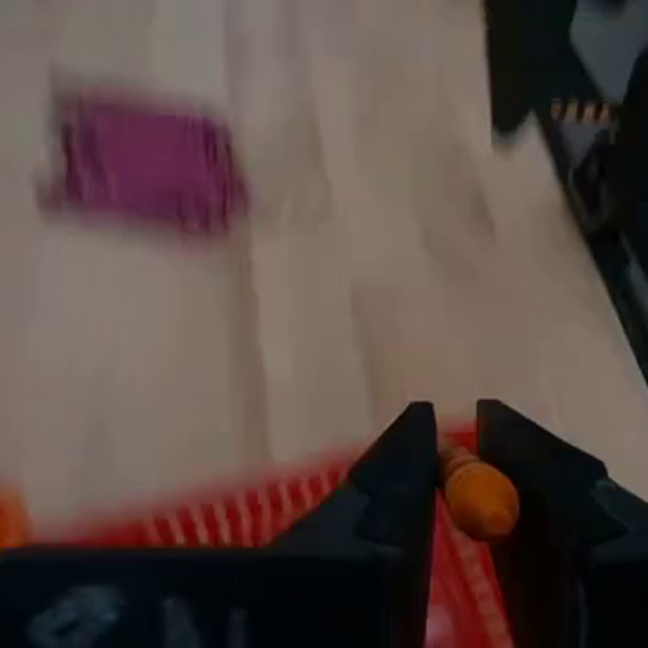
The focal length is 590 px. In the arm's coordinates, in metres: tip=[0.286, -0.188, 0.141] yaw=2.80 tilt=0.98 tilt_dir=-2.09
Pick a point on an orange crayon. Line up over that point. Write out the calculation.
Orange crayon: at (474, 494)
Where the gripper would land: (343, 586)
Gap right in the image ~ -0.008 m, after correcting for the viewing angle (in raw pixels, the point is right of the landing spot)
Gap up in the image ~ -0.021 m, after correcting for the viewing angle (in raw pixels, the point is above the landing spot)
Image right, in the arm's axes = (cos(yaw), sin(yaw)) = (cos(2.80), sin(2.80)) = (-0.942, 0.335)
Image up, in the arm's axes = (-sin(yaw), cos(yaw)) = (-0.335, -0.942)
Move = gap right * image right + gap up * image up = -0.008 * (-0.942, 0.335) + (-0.021) * (-0.335, -0.942) = (0.015, 0.017) m
Goal = tip + move = (0.286, -0.188) + (0.015, 0.017) = (0.301, -0.171) m
Distance to move = sqrt(0.015**2 + 0.017**2) = 0.023 m
Lined up to begin with (within 0.02 m)? 0.023 >= 0.02, so no
